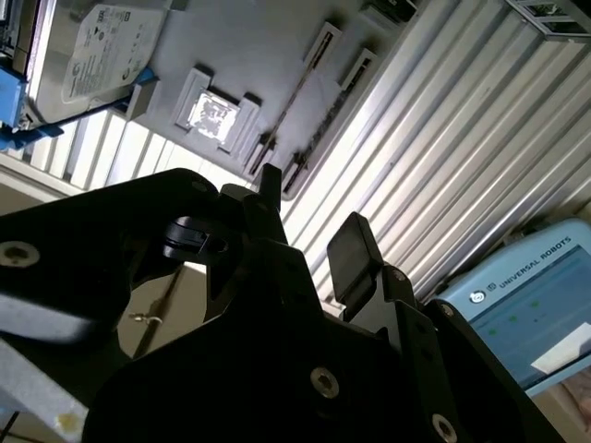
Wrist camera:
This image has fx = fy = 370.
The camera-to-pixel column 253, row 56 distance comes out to twelve inches.
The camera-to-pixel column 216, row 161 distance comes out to fourteen inches.
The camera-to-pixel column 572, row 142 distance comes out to fourteen inches.
